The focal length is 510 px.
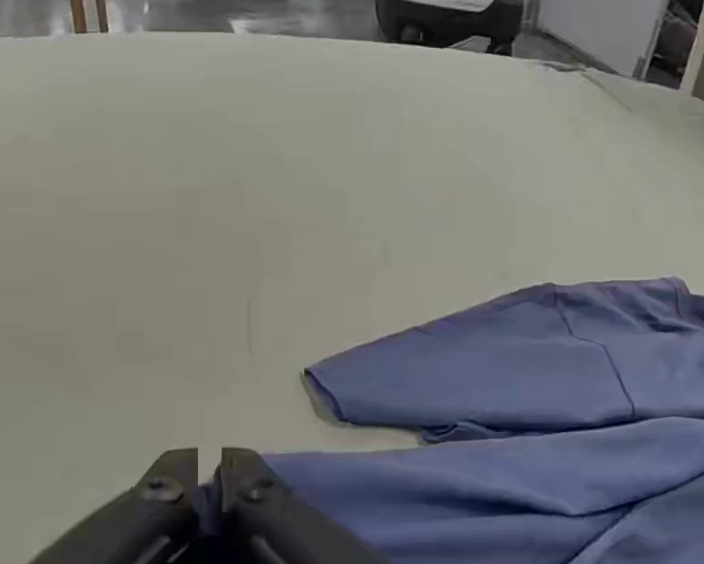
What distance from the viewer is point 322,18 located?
2575 mm

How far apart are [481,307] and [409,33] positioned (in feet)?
7.213

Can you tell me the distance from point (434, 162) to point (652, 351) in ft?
0.987

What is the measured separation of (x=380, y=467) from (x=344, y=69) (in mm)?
633

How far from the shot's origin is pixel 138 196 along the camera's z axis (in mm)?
423

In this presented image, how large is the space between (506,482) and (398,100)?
1.751 ft

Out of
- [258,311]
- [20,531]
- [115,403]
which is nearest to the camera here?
[20,531]

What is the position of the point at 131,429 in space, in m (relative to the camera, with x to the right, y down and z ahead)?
(-0.120, 0.087, 0.265)

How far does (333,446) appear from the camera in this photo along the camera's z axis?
288 millimetres

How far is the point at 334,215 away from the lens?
0.450 metres

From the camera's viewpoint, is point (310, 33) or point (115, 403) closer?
point (115, 403)

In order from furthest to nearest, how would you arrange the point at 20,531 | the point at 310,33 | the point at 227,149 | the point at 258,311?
the point at 310,33 > the point at 227,149 > the point at 258,311 > the point at 20,531

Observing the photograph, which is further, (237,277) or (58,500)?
(237,277)

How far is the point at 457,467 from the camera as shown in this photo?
0.267 meters

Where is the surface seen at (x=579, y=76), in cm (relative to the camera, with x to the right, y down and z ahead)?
(48.5, -39.3, 95.0)

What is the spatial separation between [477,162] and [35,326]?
482 millimetres

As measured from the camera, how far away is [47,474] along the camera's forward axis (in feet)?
0.754

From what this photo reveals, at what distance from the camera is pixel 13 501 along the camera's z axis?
0.212 meters

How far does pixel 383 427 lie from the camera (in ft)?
0.991

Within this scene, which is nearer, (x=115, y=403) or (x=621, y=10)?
(x=115, y=403)

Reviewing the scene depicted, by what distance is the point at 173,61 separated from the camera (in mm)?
674

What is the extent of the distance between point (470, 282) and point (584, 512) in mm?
204

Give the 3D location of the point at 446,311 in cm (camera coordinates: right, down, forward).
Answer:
(7.1, 2.2, 38.6)
